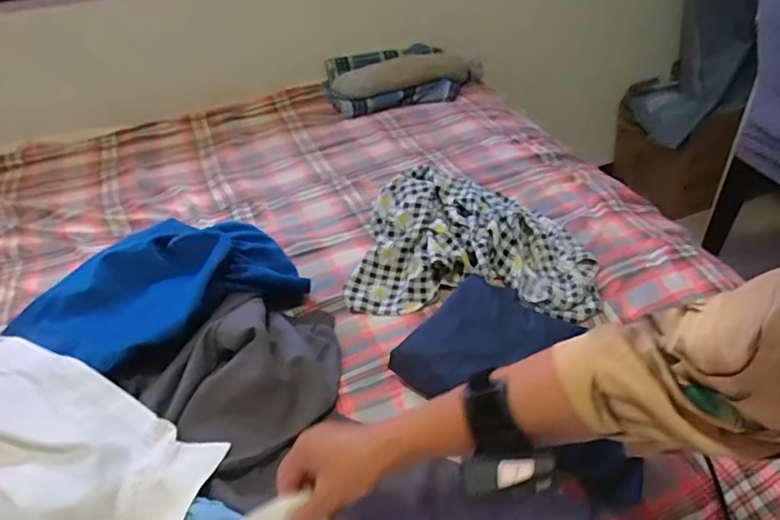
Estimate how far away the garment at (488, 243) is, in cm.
81.7
